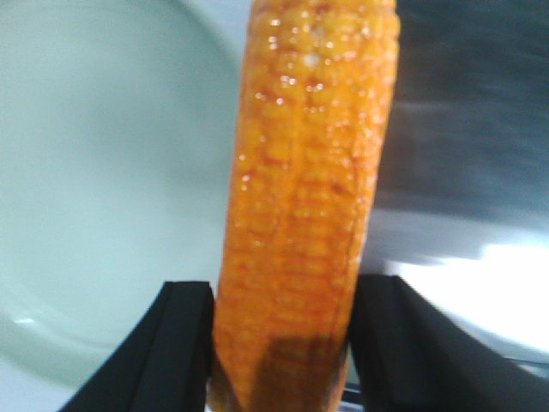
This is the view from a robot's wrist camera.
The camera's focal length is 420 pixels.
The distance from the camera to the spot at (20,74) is 20.1 centimeters.
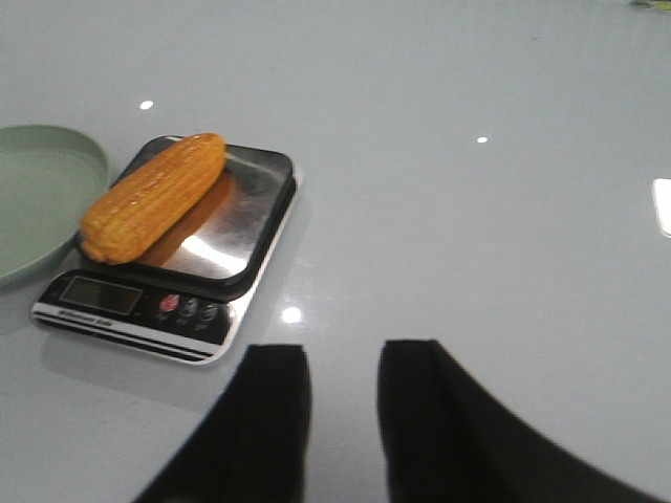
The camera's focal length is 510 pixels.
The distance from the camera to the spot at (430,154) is 49.3 centimeters.
